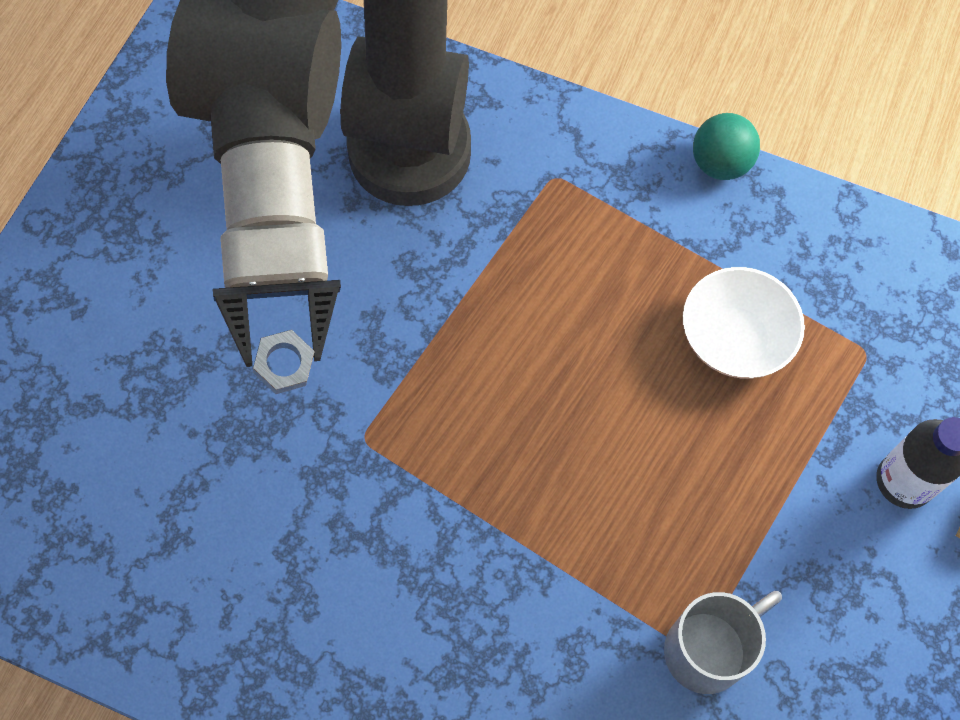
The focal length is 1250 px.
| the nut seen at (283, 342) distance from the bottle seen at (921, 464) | 0.556 meters |
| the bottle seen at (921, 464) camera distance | 1.064 meters |
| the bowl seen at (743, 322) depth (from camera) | 1.211 meters |
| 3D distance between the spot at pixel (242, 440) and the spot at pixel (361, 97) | 0.336 meters |
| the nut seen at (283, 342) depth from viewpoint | 0.877 meters |
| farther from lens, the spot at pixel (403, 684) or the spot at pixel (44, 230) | the spot at pixel (44, 230) |
